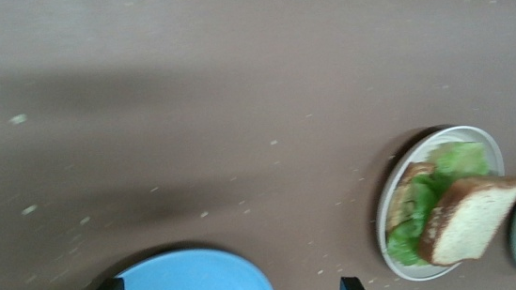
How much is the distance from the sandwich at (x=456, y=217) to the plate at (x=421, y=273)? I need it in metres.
0.132 m or so.
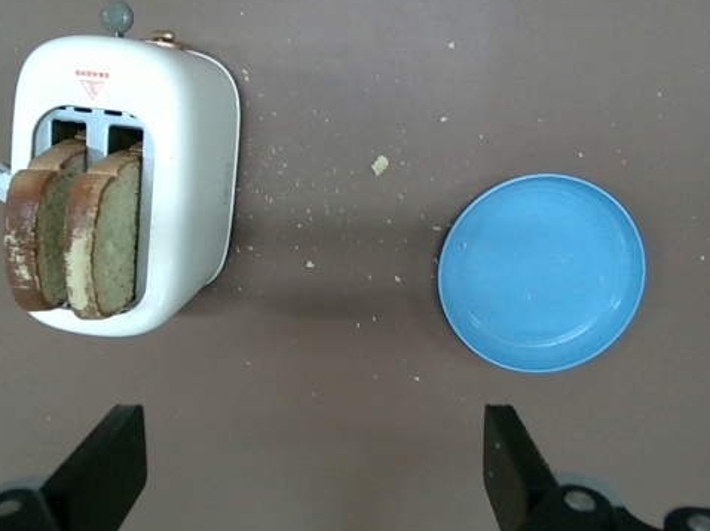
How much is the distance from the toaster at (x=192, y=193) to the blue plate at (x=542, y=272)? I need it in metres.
0.346 m or so.
